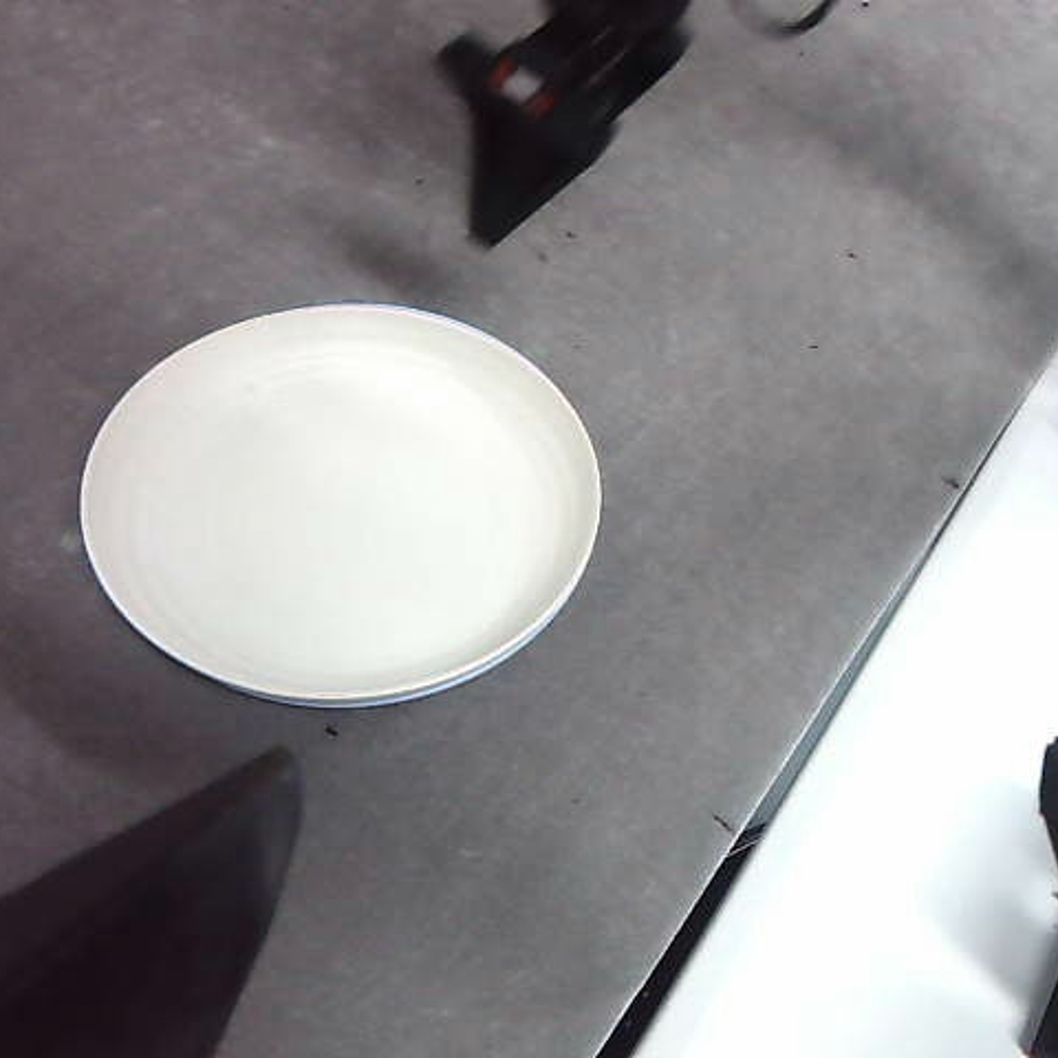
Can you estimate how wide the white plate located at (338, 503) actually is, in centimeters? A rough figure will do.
20 centimeters

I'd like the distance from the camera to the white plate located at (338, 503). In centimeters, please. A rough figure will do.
44 centimeters

